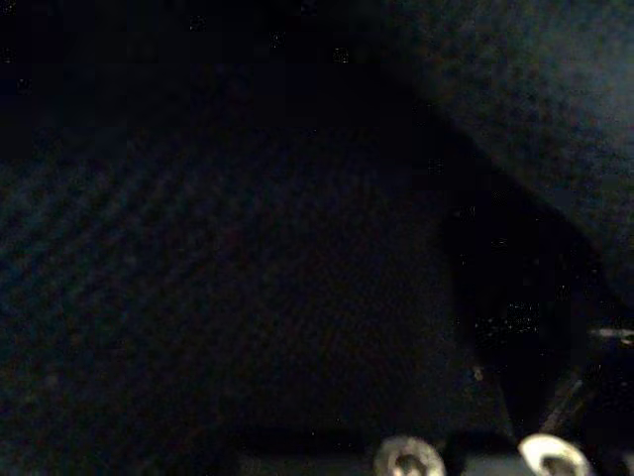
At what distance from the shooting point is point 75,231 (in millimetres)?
65

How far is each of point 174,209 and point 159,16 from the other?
1.22 inches

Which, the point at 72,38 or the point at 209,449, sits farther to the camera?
the point at 209,449

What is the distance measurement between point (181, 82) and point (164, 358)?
0.150 feet

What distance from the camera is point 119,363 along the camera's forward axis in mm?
66

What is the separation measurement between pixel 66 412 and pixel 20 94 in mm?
47

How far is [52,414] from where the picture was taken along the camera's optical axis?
6.1cm

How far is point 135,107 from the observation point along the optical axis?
6.1 centimetres

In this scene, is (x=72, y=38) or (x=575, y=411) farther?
(x=575, y=411)

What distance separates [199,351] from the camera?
71mm

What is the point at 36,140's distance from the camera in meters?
0.056

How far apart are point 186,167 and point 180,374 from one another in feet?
0.120

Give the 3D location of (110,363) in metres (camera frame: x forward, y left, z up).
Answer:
(0.066, 0.034, -0.021)

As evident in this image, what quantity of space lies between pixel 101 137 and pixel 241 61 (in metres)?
0.025

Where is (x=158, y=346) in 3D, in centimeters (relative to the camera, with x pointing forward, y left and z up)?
(6.9, 2.7, -2.0)

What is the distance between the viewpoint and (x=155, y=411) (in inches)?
2.66

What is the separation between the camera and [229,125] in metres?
0.071

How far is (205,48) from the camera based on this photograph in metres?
0.060

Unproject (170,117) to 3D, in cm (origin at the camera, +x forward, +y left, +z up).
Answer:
(6.6, 2.4, 1.9)
